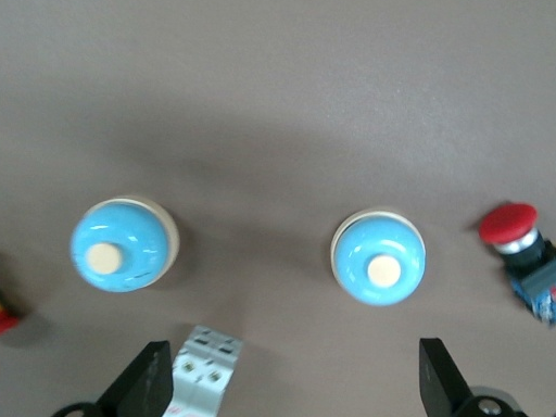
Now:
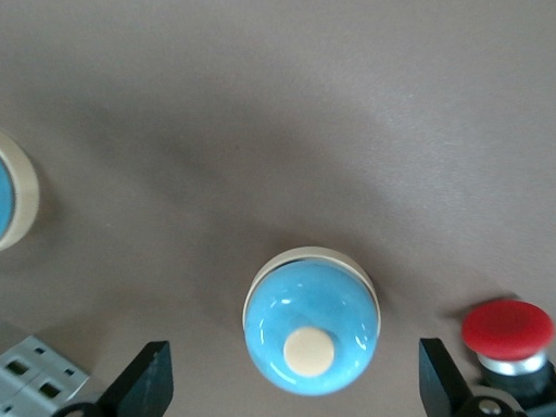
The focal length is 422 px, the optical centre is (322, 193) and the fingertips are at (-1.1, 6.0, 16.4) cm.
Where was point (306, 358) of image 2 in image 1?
[384, 275]
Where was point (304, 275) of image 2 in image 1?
[366, 227]
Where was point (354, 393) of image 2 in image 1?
[421, 300]
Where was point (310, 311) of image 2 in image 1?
[377, 247]
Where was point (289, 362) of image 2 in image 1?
[374, 281]
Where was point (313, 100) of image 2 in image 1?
[335, 114]
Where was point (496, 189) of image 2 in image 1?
[474, 134]
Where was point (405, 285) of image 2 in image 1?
[433, 216]
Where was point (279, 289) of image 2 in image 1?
[352, 241]
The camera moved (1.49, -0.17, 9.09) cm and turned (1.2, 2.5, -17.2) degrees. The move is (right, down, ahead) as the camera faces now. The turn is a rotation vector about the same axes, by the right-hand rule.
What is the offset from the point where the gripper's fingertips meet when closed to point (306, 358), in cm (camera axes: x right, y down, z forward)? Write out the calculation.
Same point in image 1: (384, 275)
Lens distortion: small
With the camera's turn undone = (384, 275) rotated by (-1.2, -2.5, 17.2) degrees = (338, 296)
Parallax in y = 296 - 358 = -62 px
Pixels from centre = 296 - 193 = 103 px
Depth = (focal length * move down - pixels from centre * move ahead) / parallax = (422 * (-0.17) - 103 * 9.09) / (-62) = (-71.74 - 936.27) / (-62) = -1008.01 / (-62) = 16.3 cm
Right of the camera = (x - centre x) * depth / focal length = (306 - 322) * 16.3 / 422 = -0.6 cm
Down from the camera = (y - centre y) * depth / focal length = (358 - 193) * 16.3 / 422 = 6.4 cm
From the fingertips = (right, down, depth) - fingertips = (-0.6, 6.4, 16.3) - (-1.1, 6.0, 16.4) = (0.5, 0.4, -0.1) cm
Would closing now pinch that exact spot? yes
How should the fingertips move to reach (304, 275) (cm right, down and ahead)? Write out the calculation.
Same point in image 1: (366, 227)
Lens distortion: small
With the camera's turn undone = (366, 227) rotated by (-1.2, -2.5, 17.2) degrees = (334, 244)
Parallax in y = 244 - 275 = -31 px
Pixels from centre = 244 - 193 = 51 px
Depth = (focal length * move down - pixels from centre * move ahead) / parallax = (422 * (-0.17) - 51 * 9.09) / (-31) = (-71.74 - 463.59) / (-31) = -535.33 / (-31) = 17.3 cm
Right of the camera = (x - centre x) * depth / focal length = (304 - 322) * 17.3 / 422 = -0.7 cm
Down from the camera = (y - centre y) * depth / focal length = (275 - 193) * 17.3 / 422 = 3.4 cm
From the fingertips = (right, down, depth) - fingertips = (-0.7, 3.4, 17.3) - (-1.1, 6.0, 16.4) = (0.4, -2.6, 0.9) cm
Would closing now pinch that exact spot? no
